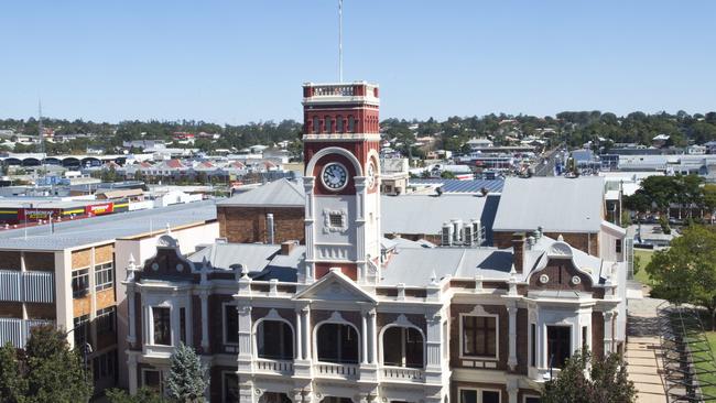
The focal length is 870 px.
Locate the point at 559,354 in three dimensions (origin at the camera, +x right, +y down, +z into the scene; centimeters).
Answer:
(874, 663, 3766)

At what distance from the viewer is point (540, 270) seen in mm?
37812

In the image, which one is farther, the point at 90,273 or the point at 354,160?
the point at 90,273

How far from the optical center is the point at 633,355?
2039 inches

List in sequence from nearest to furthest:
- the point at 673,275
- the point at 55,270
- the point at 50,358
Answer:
the point at 50,358 → the point at 55,270 → the point at 673,275

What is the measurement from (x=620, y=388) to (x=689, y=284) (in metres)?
28.4

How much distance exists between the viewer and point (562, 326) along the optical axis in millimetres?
37469

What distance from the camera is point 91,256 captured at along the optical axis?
157 feet

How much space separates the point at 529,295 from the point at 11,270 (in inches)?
1098

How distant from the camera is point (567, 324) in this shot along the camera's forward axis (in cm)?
3728

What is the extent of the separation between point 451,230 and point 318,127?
1255cm

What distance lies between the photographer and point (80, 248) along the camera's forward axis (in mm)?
46844

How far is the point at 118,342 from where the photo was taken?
49500 mm

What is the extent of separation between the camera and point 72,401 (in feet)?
118

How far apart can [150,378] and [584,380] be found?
22446 millimetres

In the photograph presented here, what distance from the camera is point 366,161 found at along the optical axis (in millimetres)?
38625

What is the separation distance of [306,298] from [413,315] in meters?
4.85

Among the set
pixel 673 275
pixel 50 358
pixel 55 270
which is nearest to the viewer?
pixel 50 358

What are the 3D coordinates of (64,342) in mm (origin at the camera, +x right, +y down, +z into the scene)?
(-13064, 6299, 38562)

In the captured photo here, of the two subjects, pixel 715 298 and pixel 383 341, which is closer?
pixel 383 341

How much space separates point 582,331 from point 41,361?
75.5 ft

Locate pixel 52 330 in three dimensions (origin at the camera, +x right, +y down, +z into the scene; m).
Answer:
(-13.71, 5.81, 38.88)

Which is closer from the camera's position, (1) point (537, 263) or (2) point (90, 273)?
(1) point (537, 263)
